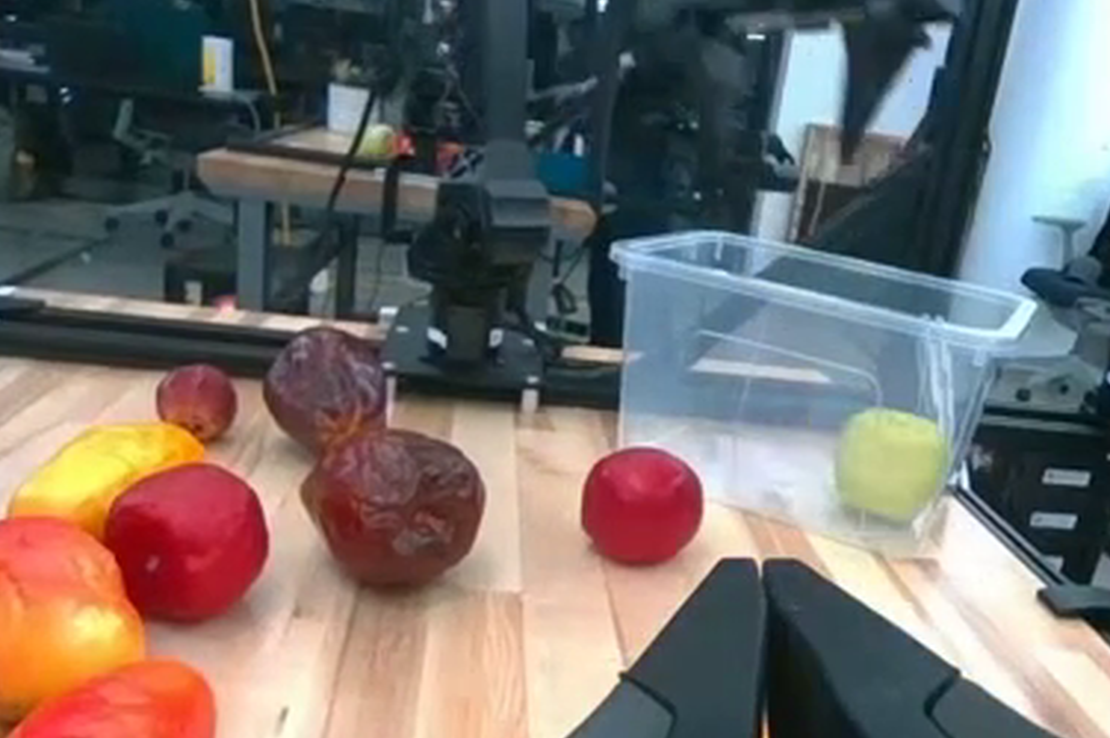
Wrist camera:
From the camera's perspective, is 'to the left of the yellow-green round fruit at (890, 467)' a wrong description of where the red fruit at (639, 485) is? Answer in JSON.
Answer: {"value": "no"}
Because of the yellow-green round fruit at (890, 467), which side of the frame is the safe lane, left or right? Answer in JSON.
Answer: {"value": "left"}
